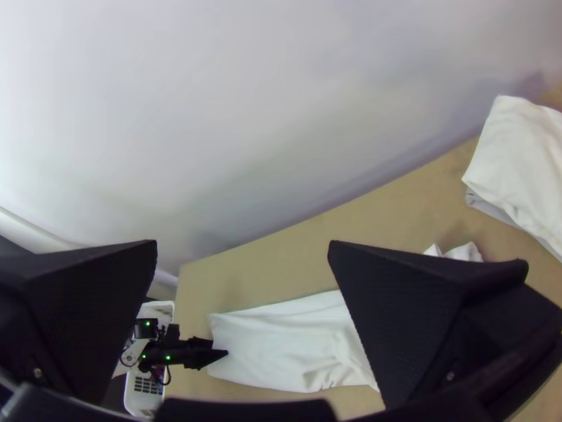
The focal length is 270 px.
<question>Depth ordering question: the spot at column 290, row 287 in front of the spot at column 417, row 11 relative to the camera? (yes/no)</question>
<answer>No.</answer>
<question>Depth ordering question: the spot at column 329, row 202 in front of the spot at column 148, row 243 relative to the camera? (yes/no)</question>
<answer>No.</answer>
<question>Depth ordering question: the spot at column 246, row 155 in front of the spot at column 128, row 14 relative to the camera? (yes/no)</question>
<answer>No.</answer>
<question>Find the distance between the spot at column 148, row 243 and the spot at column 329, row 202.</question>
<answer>25.1 inches.</answer>
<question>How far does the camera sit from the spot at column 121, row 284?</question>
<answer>2.7 inches.</answer>
